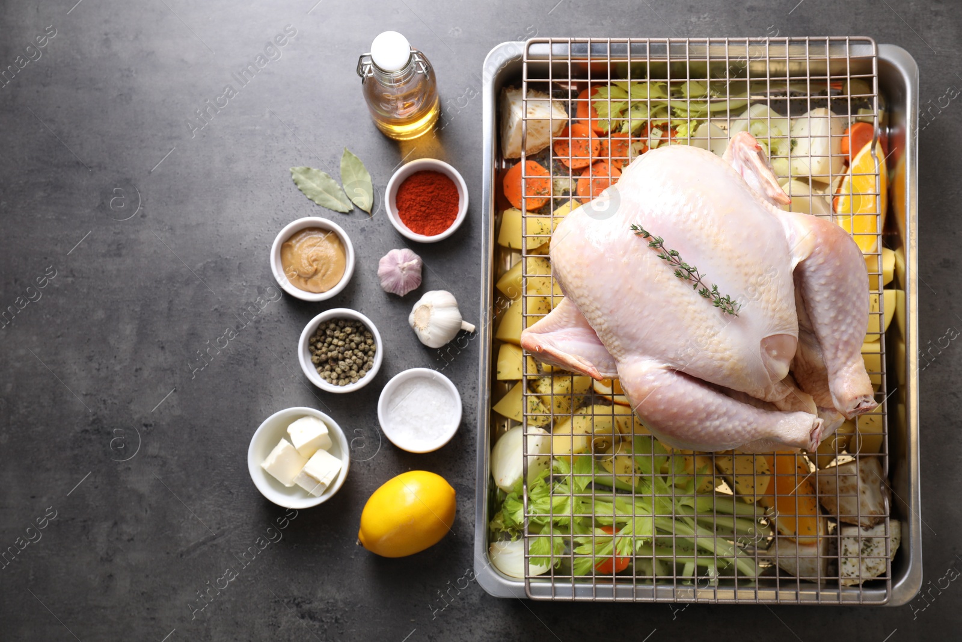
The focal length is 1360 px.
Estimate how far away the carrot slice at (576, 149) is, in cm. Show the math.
Opposite edges: (553, 145), (600, 145)
Real size ≈ 3.9 cm
Apparent size = 600 - 553 = 47 px
Distance from the camera = focal length × real size / apparent size = 1360 × 3.9 / 47 = 112.9 cm
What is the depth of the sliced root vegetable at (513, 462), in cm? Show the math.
Opposite edges: (512, 427), (512, 490)
Real size ≈ 5.1 cm
Apparent size = 490 - 427 = 63 px
Distance from the camera = focal length × real size / apparent size = 1360 × 5.1 / 63 = 110.1 cm
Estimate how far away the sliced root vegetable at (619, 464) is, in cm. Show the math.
Opposite edges: (627, 441), (627, 484)
Real size ≈ 3.4 cm
Apparent size = 484 - 441 = 43 px
Distance from the camera = focal length × real size / apparent size = 1360 × 3.4 / 43 = 107.5 cm
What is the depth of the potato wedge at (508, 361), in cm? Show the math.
Opposite edges: (509, 343), (509, 380)
Real size ≈ 3.0 cm
Apparent size = 380 - 343 = 37 px
Distance from the camera = focal length × real size / apparent size = 1360 × 3.0 / 37 = 110.3 cm
